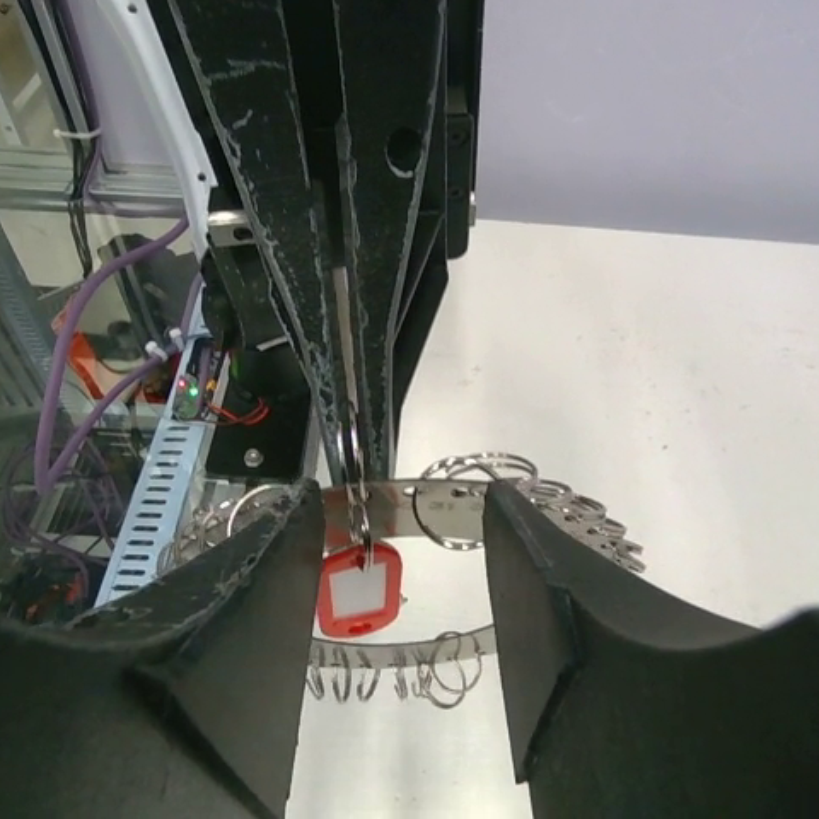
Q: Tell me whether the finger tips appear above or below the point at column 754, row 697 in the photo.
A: above
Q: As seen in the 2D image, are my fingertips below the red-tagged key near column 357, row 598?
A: no
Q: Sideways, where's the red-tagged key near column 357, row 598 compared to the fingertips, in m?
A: left by 0.012 meters
